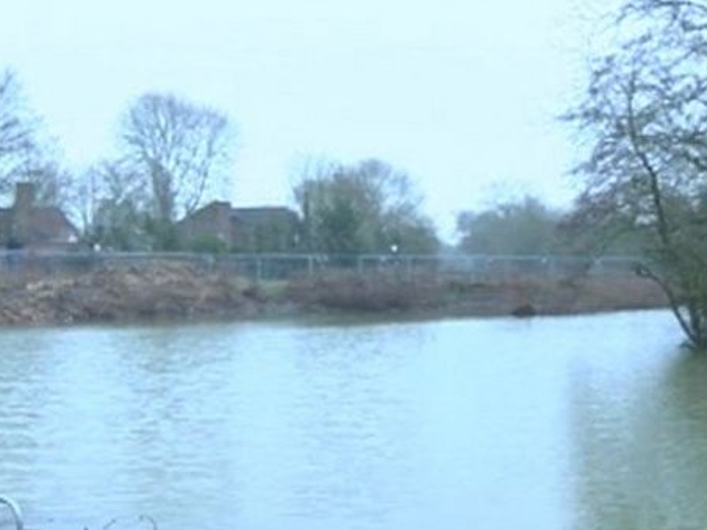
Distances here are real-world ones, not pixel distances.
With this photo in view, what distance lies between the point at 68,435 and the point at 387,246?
52.6 meters

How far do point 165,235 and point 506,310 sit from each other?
66.8ft

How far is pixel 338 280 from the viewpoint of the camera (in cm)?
5449

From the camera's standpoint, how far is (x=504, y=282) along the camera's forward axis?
57.2 m

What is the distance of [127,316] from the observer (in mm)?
48373

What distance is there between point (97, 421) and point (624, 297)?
39138 mm

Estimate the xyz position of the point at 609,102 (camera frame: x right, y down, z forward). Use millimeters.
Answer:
(5099, -3237, 28855)

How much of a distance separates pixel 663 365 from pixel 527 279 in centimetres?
2888

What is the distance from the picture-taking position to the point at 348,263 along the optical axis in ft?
205

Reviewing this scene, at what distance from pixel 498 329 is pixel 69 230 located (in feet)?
110

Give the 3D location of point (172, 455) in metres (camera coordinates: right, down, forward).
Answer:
(-1.91, 2.01, 15.03)

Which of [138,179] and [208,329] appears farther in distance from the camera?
[138,179]

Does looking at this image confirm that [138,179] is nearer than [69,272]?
No

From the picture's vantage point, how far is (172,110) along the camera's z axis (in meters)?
74.3

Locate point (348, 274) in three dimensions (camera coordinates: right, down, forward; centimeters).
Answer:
(-22, 37, 5553)

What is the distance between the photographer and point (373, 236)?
68510mm

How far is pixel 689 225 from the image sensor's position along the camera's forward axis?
2929 centimetres

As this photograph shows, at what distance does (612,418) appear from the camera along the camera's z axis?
1879cm

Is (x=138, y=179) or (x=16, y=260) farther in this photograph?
(x=138, y=179)

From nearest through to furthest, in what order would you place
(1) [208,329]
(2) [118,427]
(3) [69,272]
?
(2) [118,427] → (1) [208,329] → (3) [69,272]

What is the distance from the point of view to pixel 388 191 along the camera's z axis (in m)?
74.5

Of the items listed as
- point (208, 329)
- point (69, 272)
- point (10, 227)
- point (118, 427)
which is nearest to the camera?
point (118, 427)

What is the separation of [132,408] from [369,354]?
12.4m
